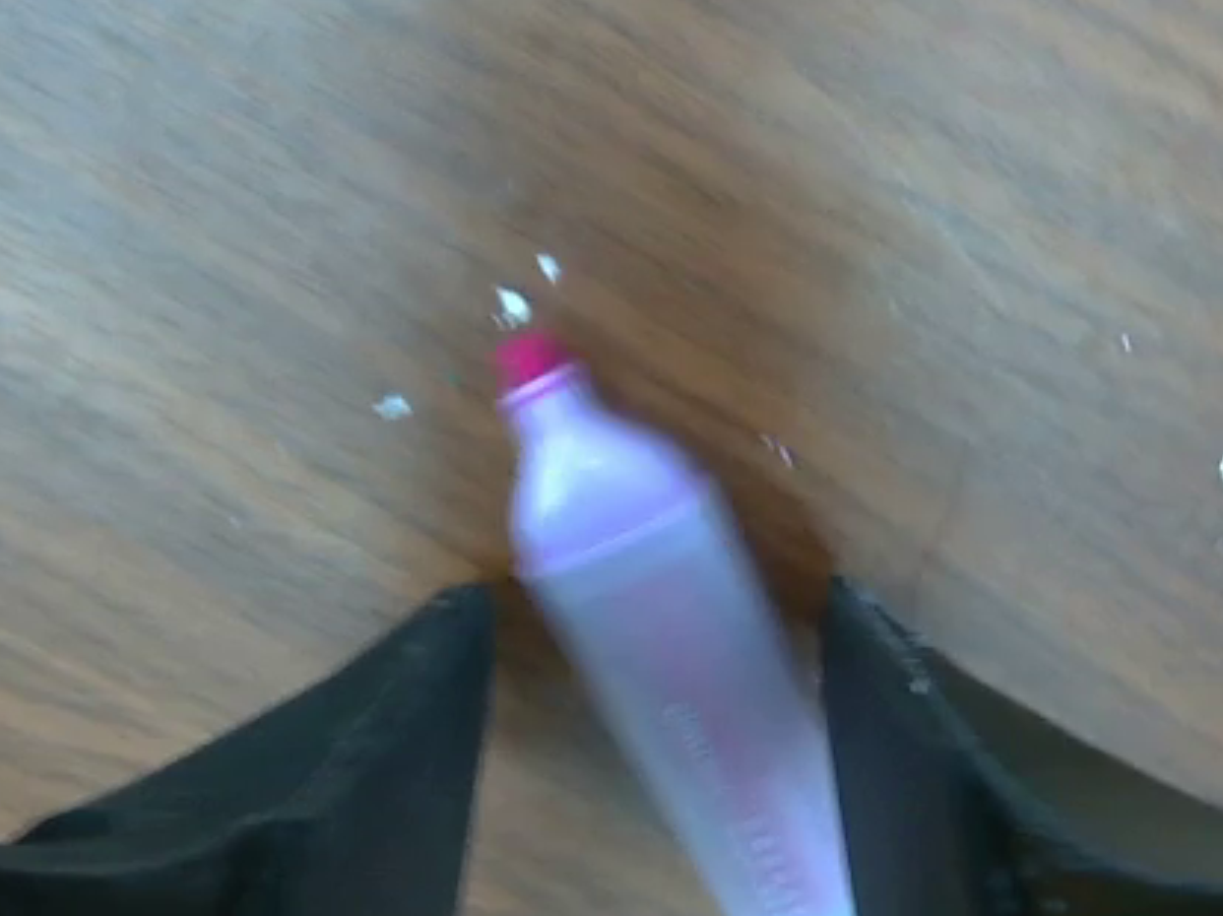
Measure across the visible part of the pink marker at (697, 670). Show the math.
Real size: about 2.6 cm
Endpoints: (606, 723), (778, 625)
Size in pixels = sqrt((778 - 606)^2 + (723 - 625)^2) = 198 px
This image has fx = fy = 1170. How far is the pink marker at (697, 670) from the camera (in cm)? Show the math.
Depth = focal length * real size / size in pixels = 1170 * 2.6 / 198 = 15.4 cm
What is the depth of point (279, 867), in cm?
7.0
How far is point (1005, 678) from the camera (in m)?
0.157
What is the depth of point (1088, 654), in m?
0.156
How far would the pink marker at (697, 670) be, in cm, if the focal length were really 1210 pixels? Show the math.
Depth = focal length * real size / size in pixels = 1210 * 2.6 / 198 = 15.9 cm
